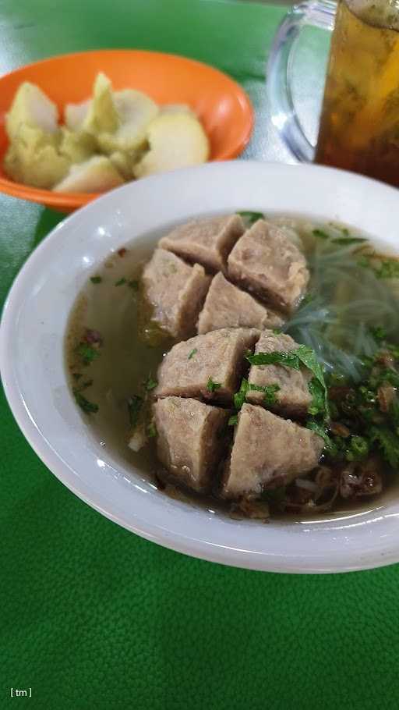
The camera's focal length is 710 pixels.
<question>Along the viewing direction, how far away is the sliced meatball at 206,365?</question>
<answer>24.7 cm</answer>
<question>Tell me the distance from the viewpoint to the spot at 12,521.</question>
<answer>24.7 cm</answer>
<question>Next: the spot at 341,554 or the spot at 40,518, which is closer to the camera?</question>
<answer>The spot at 341,554</answer>
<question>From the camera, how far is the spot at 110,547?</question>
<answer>24.1 cm</answer>
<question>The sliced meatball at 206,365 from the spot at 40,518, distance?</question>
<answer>7.8 cm</answer>
